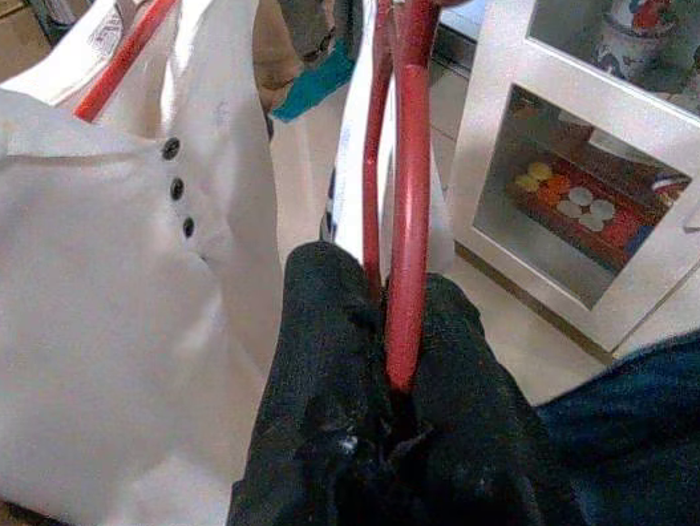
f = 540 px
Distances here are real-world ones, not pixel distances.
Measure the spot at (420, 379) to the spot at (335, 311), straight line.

Around 1.5 cm, point to point.

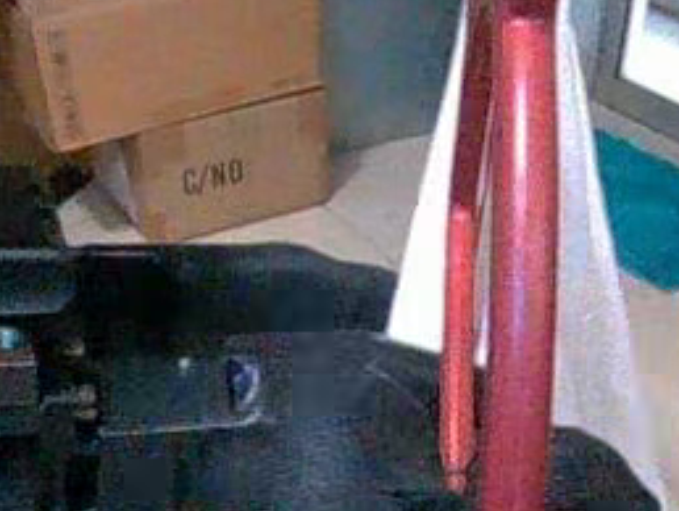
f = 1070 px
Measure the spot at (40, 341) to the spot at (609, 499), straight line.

Around 9.2 cm, point to point.

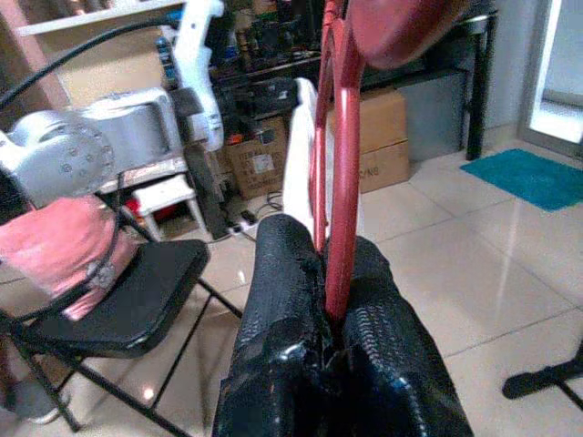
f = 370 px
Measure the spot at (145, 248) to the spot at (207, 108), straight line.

Around 81.7 cm, point to point.

